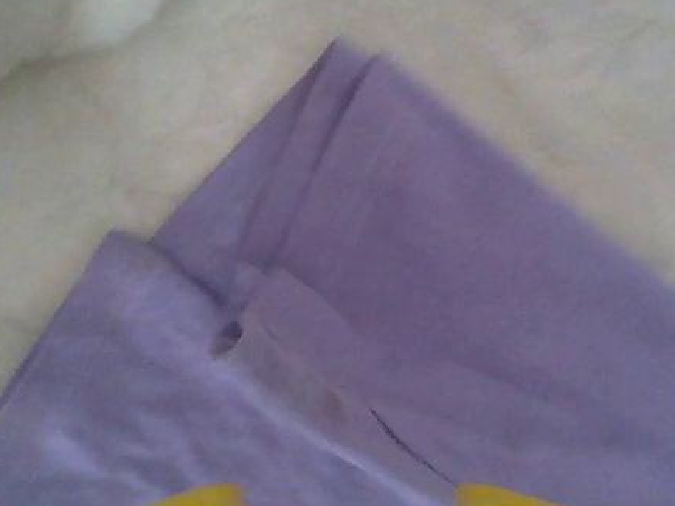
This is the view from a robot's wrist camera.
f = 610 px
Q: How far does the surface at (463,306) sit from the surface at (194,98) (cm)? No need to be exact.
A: around 12 cm
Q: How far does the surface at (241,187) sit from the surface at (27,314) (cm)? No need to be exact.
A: around 8 cm
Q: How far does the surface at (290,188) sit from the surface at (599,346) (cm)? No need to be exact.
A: around 12 cm
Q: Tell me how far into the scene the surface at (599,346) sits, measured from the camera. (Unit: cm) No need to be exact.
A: around 22 cm
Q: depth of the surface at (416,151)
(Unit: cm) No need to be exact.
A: around 21 cm
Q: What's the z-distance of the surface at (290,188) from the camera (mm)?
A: around 209 mm
